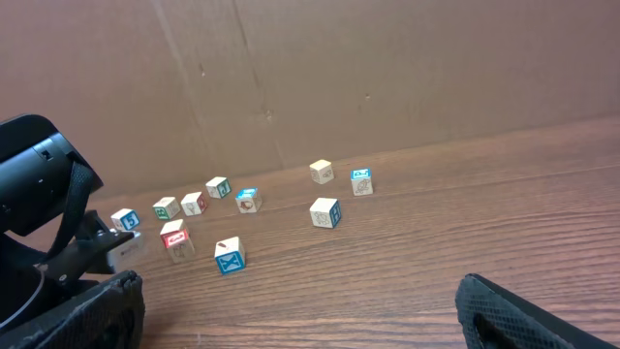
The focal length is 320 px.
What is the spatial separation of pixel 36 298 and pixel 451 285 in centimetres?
34.6

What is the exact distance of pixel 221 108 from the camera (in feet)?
2.036

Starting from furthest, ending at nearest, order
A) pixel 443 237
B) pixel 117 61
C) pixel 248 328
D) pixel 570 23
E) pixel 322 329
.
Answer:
1. pixel 117 61
2. pixel 570 23
3. pixel 443 237
4. pixel 248 328
5. pixel 322 329

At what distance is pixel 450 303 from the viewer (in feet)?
0.945

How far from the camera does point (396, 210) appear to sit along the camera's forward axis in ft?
1.427

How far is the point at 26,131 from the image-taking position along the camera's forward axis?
204mm

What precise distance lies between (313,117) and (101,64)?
432 mm

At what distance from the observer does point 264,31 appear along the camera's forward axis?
545 millimetres

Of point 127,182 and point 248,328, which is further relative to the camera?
point 127,182

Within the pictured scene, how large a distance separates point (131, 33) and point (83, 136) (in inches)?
10.97

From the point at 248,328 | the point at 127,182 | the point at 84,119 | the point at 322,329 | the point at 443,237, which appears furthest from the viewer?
the point at 127,182

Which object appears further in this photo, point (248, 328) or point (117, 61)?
point (117, 61)

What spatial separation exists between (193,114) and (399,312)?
0.528 metres

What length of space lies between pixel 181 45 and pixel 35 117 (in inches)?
16.52

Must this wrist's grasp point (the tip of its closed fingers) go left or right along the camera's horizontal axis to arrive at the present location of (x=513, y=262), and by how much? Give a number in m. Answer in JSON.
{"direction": "right", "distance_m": 0.207}

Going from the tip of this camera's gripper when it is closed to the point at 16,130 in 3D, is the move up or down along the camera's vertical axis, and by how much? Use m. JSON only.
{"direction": "up", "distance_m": 0.062}

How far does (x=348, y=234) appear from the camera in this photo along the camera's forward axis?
16.35 inches

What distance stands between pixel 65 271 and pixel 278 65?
444 millimetres

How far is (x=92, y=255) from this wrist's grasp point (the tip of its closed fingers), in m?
0.257

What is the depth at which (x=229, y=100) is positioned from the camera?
0.611 meters

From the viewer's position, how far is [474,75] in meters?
0.535

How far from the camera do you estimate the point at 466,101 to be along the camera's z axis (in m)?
0.555

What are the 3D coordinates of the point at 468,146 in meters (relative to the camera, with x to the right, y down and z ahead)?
(0.286, -0.047, 0.555)

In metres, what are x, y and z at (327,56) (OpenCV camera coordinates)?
(0.036, -0.205, 0.551)

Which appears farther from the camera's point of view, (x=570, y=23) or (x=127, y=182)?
(x=127, y=182)

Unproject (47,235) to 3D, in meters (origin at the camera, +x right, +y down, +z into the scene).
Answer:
(-0.511, 0.122, 0.613)

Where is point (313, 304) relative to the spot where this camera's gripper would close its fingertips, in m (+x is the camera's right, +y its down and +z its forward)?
(0.006, 0.101, 0.229)
